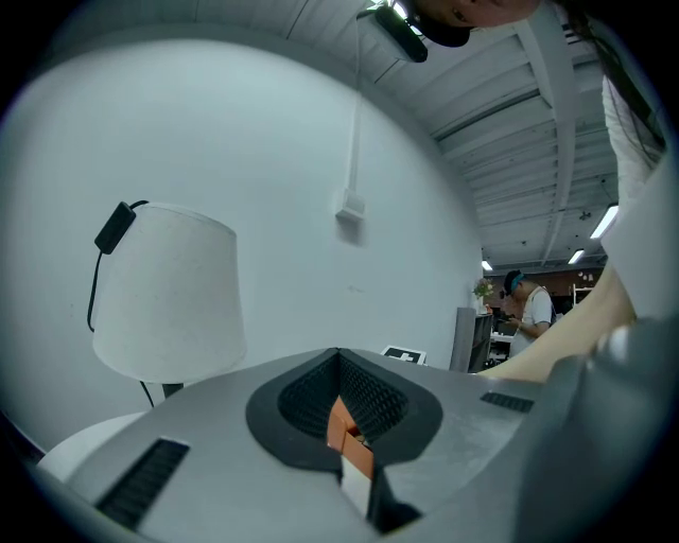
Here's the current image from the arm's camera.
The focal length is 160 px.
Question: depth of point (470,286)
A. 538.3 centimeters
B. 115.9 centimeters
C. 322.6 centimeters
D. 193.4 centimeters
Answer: B.

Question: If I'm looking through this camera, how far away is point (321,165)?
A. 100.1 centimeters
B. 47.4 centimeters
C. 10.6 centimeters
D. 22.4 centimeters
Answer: B.

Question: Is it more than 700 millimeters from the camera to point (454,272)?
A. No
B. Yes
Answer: B.

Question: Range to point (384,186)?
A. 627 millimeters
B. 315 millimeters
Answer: A.

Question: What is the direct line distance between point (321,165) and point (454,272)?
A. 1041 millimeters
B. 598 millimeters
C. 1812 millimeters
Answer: A.

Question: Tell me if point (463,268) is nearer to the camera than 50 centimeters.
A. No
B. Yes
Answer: A.

